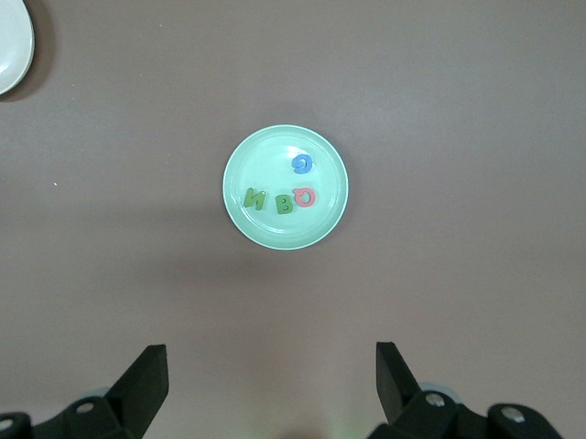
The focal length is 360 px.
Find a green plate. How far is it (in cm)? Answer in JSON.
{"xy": [276, 233], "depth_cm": 58.6}
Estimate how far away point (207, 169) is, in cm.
58.0
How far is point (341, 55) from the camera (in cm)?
54.3
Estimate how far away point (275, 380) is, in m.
0.646
